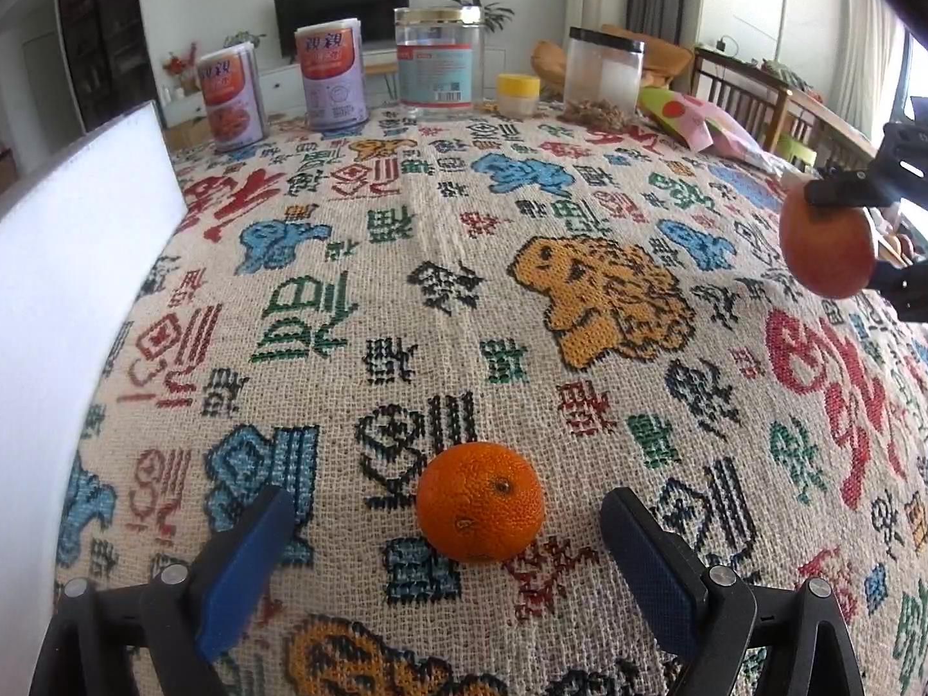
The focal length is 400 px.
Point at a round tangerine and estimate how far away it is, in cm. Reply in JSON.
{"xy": [478, 494], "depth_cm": 9.1}
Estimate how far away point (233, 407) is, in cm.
13.6
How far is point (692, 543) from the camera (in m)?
0.10
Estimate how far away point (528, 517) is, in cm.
9.1
